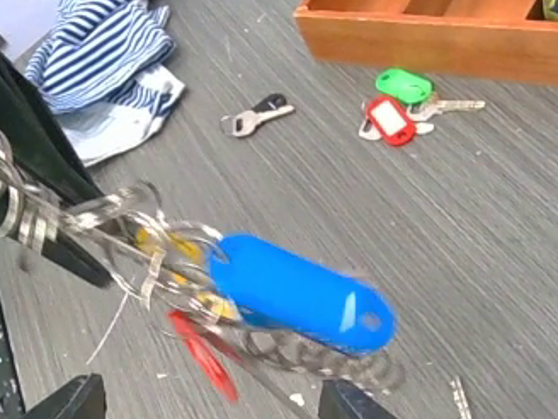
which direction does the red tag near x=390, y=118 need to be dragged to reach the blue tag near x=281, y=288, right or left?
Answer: left
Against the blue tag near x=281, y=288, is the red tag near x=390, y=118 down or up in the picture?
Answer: up
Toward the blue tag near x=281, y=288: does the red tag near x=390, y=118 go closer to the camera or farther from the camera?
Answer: closer
